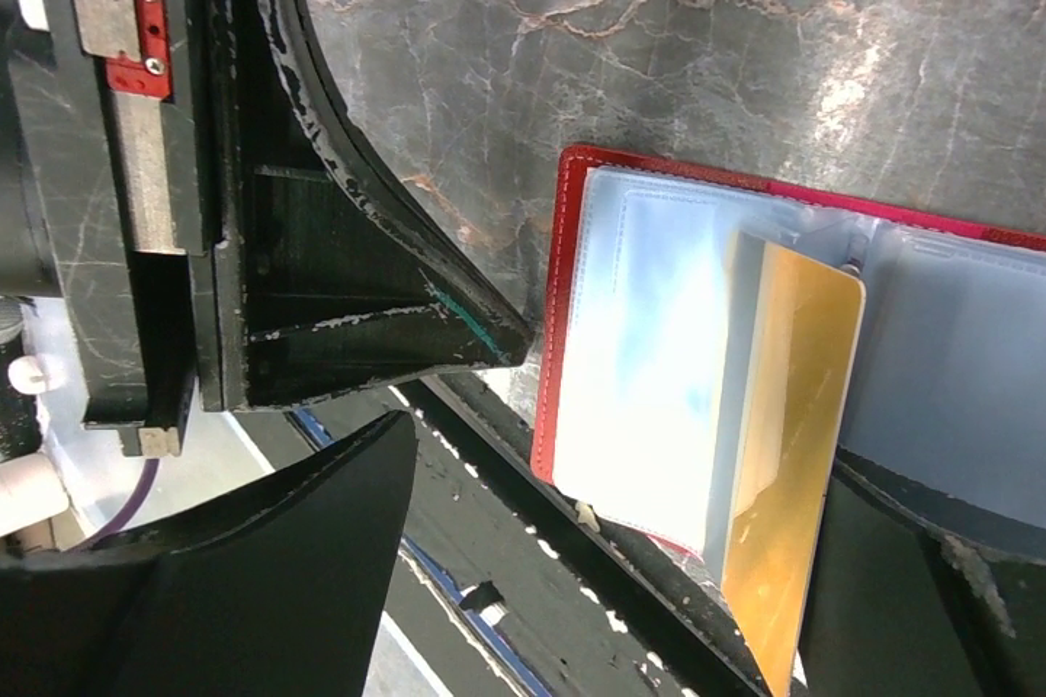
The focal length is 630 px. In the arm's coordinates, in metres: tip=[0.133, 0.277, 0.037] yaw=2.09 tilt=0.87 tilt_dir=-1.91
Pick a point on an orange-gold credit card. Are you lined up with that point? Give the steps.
Orange-gold credit card: at (812, 298)
Going straight down, the gripper lands at: (639, 396)
Gap right in the picture ≈ 0.052 m
Gap up in the picture ≈ 0.036 m
Picture right, in the arm's axes = (cos(yaw), sin(yaw)) = (cos(2.09), sin(2.09)) = (-0.496, 0.868)
Picture up, in the arm's axes = (-sin(yaw), cos(yaw)) = (-0.868, -0.496)
Move = gap right × picture right + gap up × picture up = 0.052 × (-0.496, 0.868) + 0.036 × (-0.868, -0.496) = (-0.057, 0.027) m
New position = tip + move = (0.133, 0.277) + (-0.057, 0.027) = (0.076, 0.304) m
Length of the move = √((-0.057)² + 0.027²) = 0.063 m
Lined up (within 0.02 m)? 0.063 ≥ 0.02, so no
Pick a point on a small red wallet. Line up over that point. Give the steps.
Small red wallet: at (581, 159)
Going straight down, the gripper lands at: (639, 396)
Gap right in the picture ≈ -0.023 m
Gap up in the picture ≈ 0.060 m
Picture right, in the arm's axes = (cos(yaw), sin(yaw)) = (cos(2.09), sin(2.09)) = (-0.496, 0.868)
Picture up, in the arm's axes = (-sin(yaw), cos(yaw)) = (-0.868, -0.496)
Move = gap right × picture right + gap up × picture up = -0.023 × (-0.496, 0.868) + 0.060 × (-0.868, -0.496) = (-0.041, -0.050) m
New position = tip + move = (0.133, 0.277) + (-0.041, -0.050) = (0.092, 0.227) m
Length of the move = √((-0.041)² + (-0.050)²) = 0.065 m
Already lined up (within 0.02 m)? 0.065 ≥ 0.02, so no
